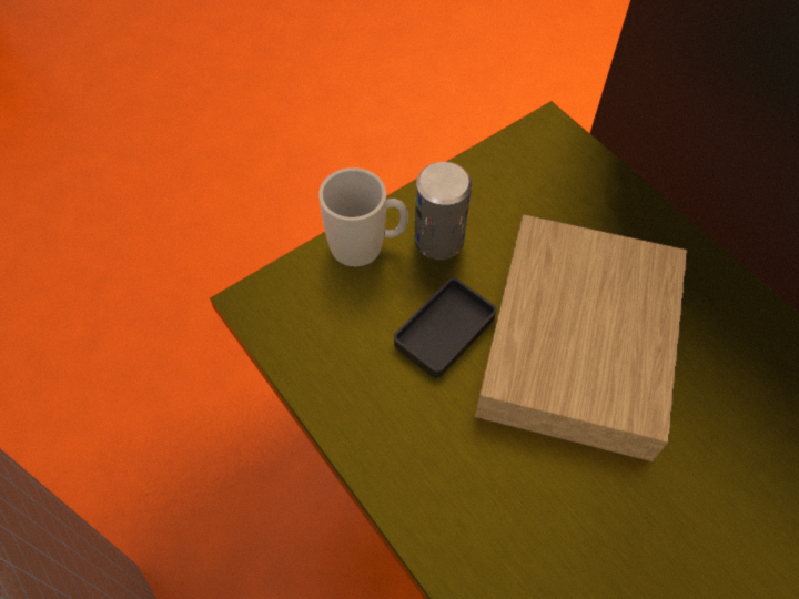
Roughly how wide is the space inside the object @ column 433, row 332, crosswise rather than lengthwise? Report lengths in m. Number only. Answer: 0.07
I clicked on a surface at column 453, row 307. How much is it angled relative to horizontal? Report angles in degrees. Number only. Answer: 0
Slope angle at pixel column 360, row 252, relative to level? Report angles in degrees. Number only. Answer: 85
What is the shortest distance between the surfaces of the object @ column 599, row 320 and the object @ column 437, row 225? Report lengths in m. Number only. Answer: 0.07
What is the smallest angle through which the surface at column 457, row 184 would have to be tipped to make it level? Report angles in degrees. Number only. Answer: 0
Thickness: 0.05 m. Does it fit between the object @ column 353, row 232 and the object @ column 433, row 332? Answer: yes
